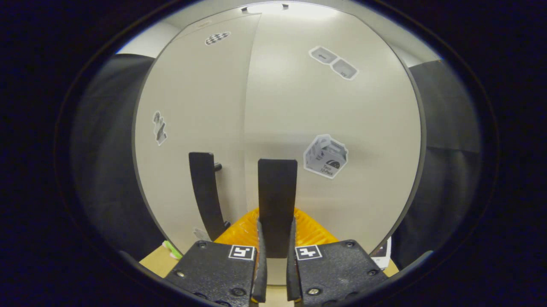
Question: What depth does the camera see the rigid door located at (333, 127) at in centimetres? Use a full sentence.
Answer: In this image, the depth of the rigid door located at (333, 127) is roughly 12.9 centimeters.

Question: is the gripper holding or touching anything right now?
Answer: The jaws are right at the base of an upright black bar on the white panel, but I can't tell from this view whether they're actually touching it.

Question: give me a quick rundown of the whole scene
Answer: Fisheye view of a large off-white panel with a vertical seam, two black bar-shaped pieces on it and several white-edged stickers. Two dark gripper parts with square black-and-white tags come in from the bottom, with something orange behind them. Dark fabric-like material hangs on both sides.

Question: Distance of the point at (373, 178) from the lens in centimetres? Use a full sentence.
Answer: Measured from the camera, the point at (373, 178) is 13.4 centimeters away.

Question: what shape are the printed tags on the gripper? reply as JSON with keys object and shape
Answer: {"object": "printed tag", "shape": "square"}

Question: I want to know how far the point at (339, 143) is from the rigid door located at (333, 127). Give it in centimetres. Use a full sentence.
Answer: Between the point at (339, 143) and the rigid door located at (333, 127), the distance is 1.9 centimeters.

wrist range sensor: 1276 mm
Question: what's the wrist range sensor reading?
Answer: The wrist range sensor reads 1276 mm.

